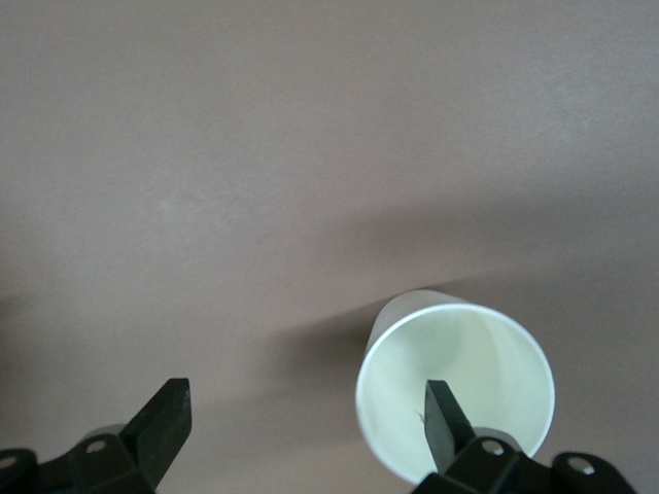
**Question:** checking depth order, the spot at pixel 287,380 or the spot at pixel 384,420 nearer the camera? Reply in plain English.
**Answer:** In this photo, of the spot at pixel 287,380 and the spot at pixel 384,420, the one closer to the camera is the spot at pixel 384,420.

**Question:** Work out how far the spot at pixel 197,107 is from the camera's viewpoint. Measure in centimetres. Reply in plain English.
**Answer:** The spot at pixel 197,107 sits 23.1 cm from the camera.

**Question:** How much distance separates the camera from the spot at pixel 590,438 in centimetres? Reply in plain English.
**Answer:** The distance from the camera to the spot at pixel 590,438 is 23.9 cm.

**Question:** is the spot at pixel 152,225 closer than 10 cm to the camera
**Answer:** nope

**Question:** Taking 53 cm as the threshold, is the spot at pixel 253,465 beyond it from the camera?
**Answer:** nope

